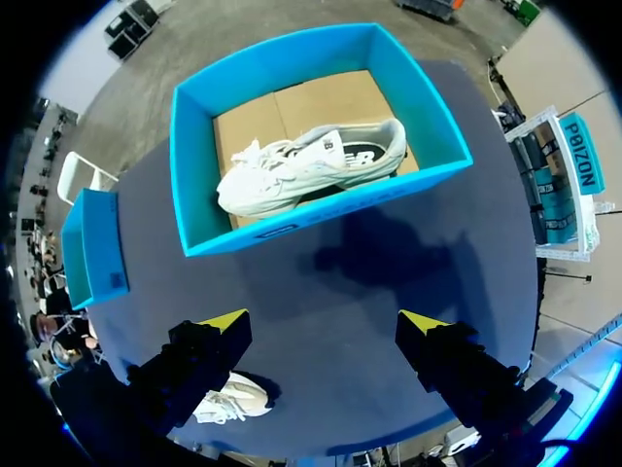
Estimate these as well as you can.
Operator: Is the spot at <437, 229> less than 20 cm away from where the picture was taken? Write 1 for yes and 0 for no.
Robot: 0
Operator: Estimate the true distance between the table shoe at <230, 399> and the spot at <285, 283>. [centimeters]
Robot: 27.0 cm
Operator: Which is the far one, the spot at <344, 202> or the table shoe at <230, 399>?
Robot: the table shoe at <230, 399>
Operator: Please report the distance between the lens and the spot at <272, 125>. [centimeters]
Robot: 33.7 cm
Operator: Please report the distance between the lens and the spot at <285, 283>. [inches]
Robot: 13.5 in
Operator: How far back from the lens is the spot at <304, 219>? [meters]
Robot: 0.246 m
